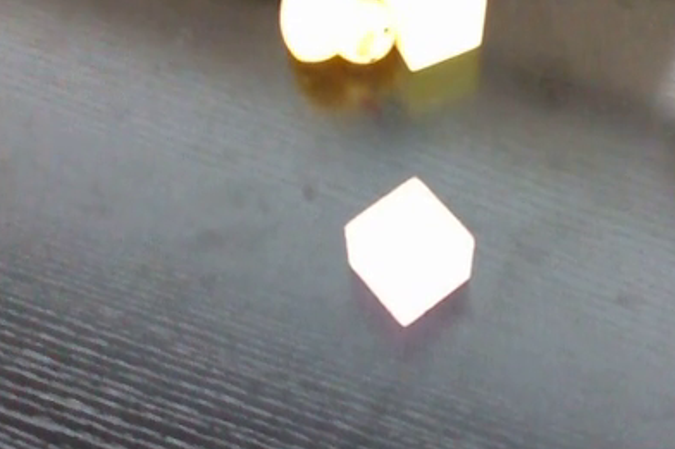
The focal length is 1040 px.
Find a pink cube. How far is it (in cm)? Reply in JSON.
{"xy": [407, 250], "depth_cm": 39.7}
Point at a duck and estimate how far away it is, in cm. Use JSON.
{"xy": [322, 12], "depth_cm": 45.2}
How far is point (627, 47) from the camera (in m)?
0.48
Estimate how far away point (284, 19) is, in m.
0.45
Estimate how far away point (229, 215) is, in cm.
43.4
